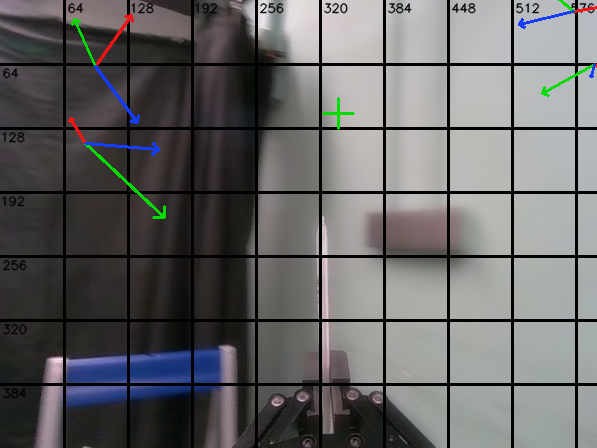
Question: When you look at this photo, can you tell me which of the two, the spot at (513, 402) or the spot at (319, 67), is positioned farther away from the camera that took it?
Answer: spot at (319, 67)

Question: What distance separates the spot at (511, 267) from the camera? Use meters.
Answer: 0.656

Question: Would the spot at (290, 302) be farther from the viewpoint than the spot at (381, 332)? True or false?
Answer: true

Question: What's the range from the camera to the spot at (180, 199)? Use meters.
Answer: 1.175

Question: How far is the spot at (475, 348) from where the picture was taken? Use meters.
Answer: 0.706

